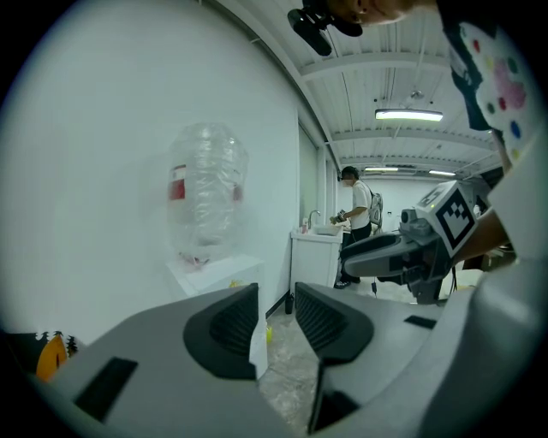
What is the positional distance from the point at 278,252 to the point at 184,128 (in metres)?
1.087

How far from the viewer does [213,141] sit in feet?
1.128

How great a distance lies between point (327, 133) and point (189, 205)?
10.498 ft

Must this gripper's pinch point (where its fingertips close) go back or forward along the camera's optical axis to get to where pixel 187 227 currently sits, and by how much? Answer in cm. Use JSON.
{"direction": "forward", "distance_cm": 21.9}

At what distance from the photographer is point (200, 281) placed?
1.012 feet

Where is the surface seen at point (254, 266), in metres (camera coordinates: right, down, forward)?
(-0.069, 0.167, 0.441)

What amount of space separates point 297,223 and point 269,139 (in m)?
0.945

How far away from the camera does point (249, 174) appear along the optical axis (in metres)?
0.805

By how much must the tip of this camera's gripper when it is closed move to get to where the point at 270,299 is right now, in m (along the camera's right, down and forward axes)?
(-0.045, 0.686, 0.967)

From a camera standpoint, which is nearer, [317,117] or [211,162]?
[211,162]

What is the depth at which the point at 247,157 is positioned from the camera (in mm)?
490

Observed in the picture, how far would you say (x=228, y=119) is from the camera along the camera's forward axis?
0.612 metres

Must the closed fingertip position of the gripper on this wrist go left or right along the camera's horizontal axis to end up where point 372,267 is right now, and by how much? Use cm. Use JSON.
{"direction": "right", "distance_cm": 11.2}

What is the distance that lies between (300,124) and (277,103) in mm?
1280

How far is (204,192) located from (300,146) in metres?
2.271

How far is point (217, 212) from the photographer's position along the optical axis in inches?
14.60

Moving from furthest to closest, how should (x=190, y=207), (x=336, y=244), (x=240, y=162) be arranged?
(x=336, y=244) → (x=240, y=162) → (x=190, y=207)

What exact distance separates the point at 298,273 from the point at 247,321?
1.380 meters

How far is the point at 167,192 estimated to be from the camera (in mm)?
335

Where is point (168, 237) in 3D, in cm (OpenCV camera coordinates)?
(-41.8, 6.9, 42.2)

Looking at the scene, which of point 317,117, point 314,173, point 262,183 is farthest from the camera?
point 314,173

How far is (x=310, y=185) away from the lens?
2.582 metres

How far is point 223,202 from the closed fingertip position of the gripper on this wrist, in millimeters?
335

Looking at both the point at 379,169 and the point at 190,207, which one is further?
the point at 379,169

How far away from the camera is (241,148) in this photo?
17.88 inches

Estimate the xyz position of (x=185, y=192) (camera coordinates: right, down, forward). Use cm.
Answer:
(-24.5, -7.5, 31.1)

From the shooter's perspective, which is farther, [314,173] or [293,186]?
[314,173]
